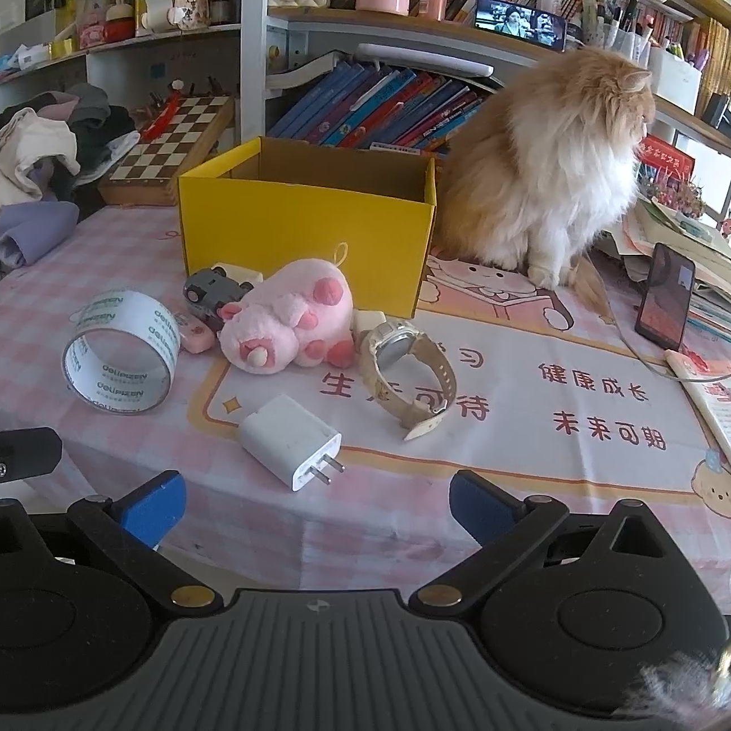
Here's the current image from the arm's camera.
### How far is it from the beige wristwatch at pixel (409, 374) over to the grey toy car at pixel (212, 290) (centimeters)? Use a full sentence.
Measured point to point, the beige wristwatch at pixel (409, 374) and the grey toy car at pixel (212, 290) are 17.9 cm apart.

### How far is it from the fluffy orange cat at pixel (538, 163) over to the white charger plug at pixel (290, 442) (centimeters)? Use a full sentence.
Measured point to point, the fluffy orange cat at pixel (538, 163) and the white charger plug at pixel (290, 442) are 39.6 cm apart.

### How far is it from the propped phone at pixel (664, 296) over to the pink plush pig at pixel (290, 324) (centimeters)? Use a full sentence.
Measured point to point, the propped phone at pixel (664, 296) and the pink plush pig at pixel (290, 324) are 50.7 cm apart.

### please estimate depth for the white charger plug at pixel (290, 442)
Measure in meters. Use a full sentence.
From where the picture was taken, the white charger plug at pixel (290, 442) is about 0.253 m away.

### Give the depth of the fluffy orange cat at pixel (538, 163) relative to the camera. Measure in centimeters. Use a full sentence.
The fluffy orange cat at pixel (538, 163) has a depth from the camera of 37.3 cm.

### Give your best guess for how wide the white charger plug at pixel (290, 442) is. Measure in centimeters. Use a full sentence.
A gripper closing on the white charger plug at pixel (290, 442) needs an opening of about 5.5 cm.

